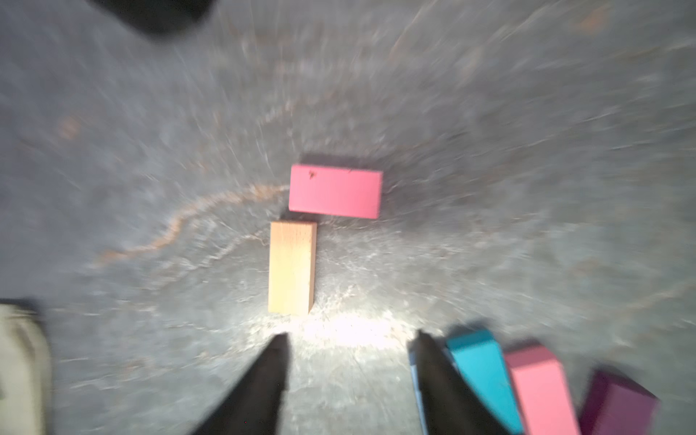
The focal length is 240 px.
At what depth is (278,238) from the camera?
0.167m

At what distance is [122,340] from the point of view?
19.8cm

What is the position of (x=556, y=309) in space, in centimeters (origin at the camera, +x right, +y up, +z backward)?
(14.3, -6.2, -16.7)

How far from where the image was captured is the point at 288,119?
0.575 ft

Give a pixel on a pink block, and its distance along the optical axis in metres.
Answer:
(335, 191), 0.161 metres

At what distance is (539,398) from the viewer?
157mm

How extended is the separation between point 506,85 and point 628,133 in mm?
82

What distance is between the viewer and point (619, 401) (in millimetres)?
154

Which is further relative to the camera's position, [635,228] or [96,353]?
[96,353]

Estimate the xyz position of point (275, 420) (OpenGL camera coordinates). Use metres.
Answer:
(-0.026, -0.068, -0.086)

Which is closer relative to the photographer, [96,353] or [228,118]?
[228,118]

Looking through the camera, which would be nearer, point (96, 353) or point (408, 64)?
point (408, 64)

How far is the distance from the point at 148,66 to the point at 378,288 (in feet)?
0.753

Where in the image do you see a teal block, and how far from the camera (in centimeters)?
(482, 376), 16.1 centimeters

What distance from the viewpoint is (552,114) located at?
16.0 centimetres

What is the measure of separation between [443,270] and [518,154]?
0.088 metres

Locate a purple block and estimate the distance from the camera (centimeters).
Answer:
(617,406), 15.4 centimeters

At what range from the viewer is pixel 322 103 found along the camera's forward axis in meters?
0.173

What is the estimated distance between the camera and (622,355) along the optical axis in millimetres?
165

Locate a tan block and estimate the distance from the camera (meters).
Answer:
(291, 267), 0.168 meters

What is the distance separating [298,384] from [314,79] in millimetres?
212
